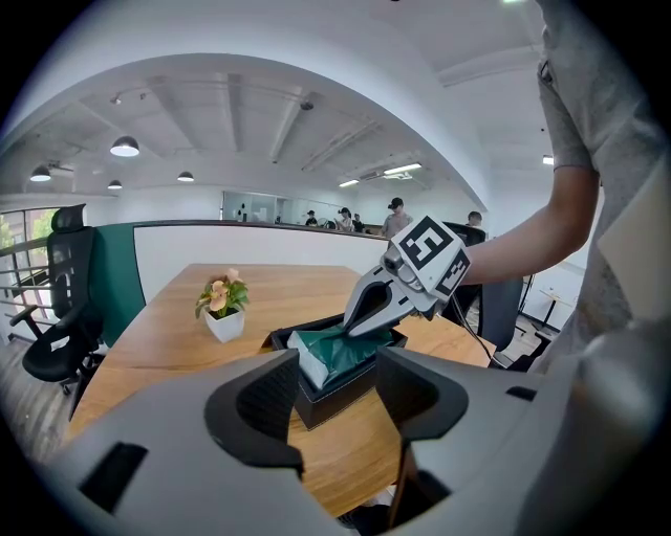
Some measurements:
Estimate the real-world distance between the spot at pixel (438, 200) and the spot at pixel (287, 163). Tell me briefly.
My estimate is 5.13 meters.
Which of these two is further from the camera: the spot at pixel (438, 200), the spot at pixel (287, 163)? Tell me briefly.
Probably the spot at pixel (287, 163).
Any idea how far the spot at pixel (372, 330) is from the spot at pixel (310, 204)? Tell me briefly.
Roughly 6.01 meters in a straight line.
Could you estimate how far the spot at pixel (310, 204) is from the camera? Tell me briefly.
5.61 meters, roughly.
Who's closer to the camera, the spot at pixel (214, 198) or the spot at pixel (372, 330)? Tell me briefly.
Looks like the spot at pixel (372, 330).
